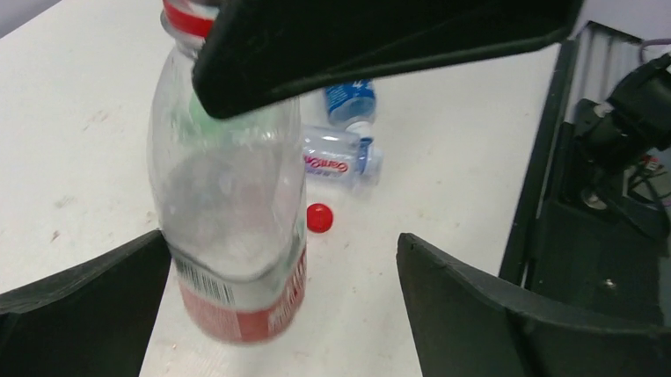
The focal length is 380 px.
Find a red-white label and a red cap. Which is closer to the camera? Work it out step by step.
Red-white label: at (231, 323), depth ~ 15.8 cm
Red cap: at (320, 218), depth ~ 41.0 cm
Depths: 15.8 < 41.0
Closer: red-white label
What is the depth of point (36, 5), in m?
0.545
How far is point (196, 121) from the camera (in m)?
0.098
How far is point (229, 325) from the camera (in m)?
0.159
